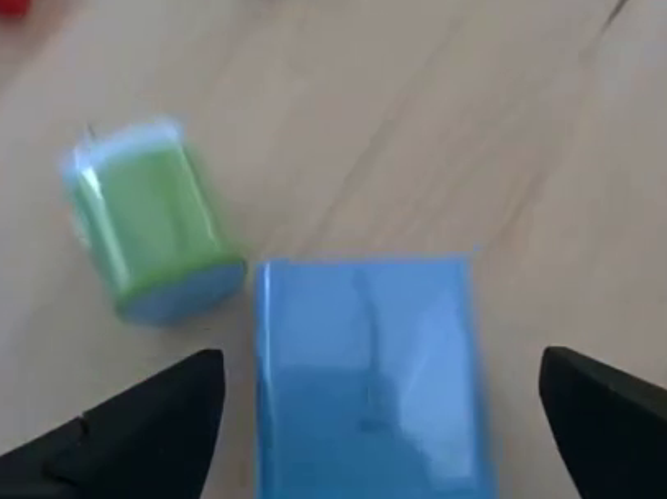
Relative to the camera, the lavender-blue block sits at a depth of 10 cm.
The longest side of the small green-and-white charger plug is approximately 4 cm.
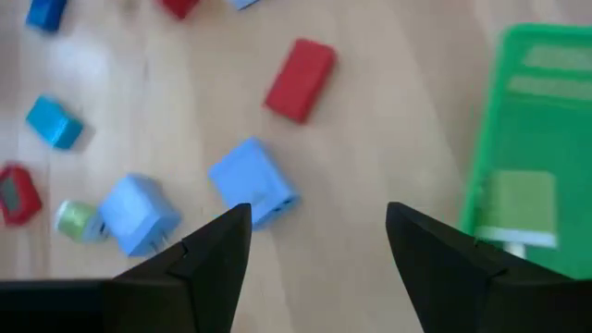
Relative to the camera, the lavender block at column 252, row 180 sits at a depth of 22 cm.
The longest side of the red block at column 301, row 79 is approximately 6 cm.
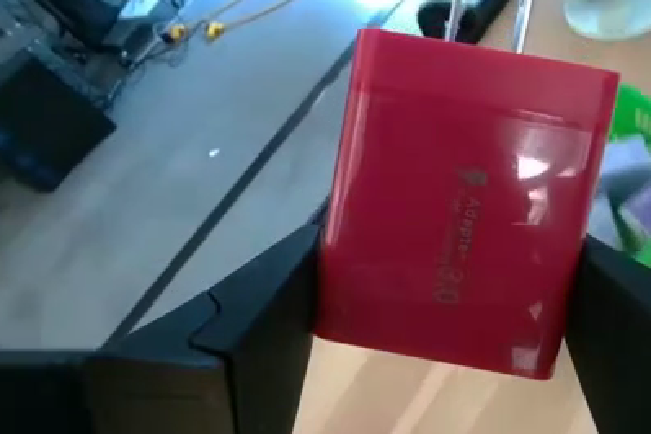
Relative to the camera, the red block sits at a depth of 9 cm.
